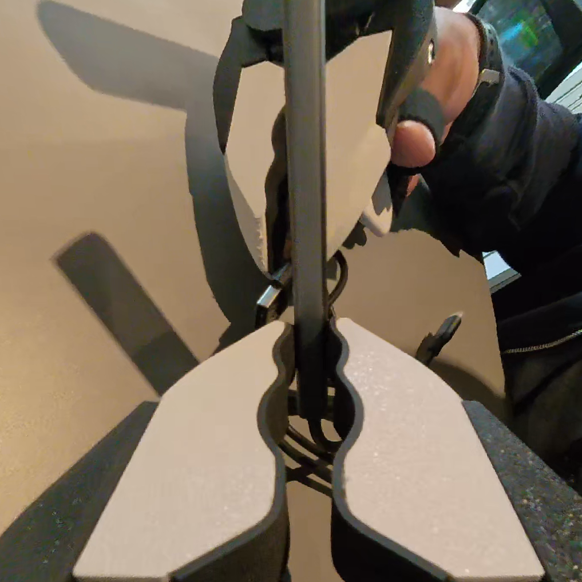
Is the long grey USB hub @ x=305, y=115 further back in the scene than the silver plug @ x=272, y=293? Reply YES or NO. NO
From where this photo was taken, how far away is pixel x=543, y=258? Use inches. Roughly 15.3 inches
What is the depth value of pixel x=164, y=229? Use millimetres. Roughly 191 millimetres
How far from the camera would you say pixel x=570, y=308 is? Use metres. Roughly 0.334 metres
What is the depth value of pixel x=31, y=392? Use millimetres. Roughly 127 millimetres
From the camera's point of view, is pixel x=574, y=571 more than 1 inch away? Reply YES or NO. YES
